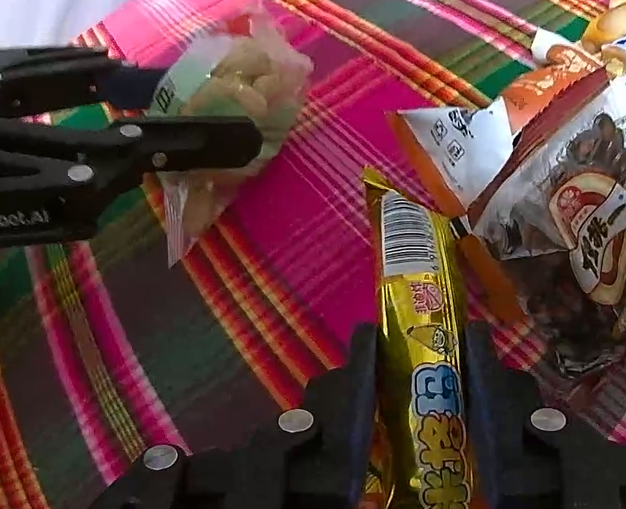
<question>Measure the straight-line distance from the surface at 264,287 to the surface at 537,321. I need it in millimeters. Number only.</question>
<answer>98</answer>
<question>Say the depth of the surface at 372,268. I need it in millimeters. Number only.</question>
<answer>163</answer>
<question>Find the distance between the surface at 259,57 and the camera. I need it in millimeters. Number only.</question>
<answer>158</answer>
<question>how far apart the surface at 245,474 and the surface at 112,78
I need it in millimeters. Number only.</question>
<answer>159</answer>
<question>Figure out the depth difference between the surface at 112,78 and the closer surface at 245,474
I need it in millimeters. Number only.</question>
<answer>93</answer>
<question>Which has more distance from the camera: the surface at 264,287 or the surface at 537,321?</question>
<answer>surface at 264,287</answer>
